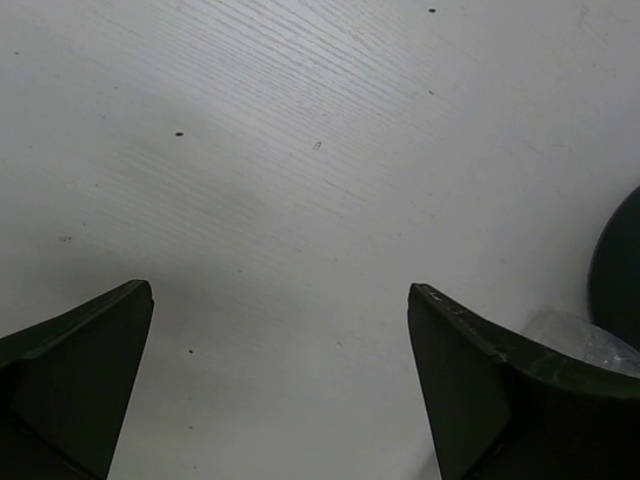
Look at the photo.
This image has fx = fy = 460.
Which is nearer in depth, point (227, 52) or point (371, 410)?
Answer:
point (227, 52)
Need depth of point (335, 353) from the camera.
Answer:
29.4 cm
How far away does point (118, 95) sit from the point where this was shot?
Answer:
22.3 cm
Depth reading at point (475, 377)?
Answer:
9.5 cm
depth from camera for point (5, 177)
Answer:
21.6 cm
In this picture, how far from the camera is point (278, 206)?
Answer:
26.1 cm
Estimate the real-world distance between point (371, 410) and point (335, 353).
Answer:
5.2 cm
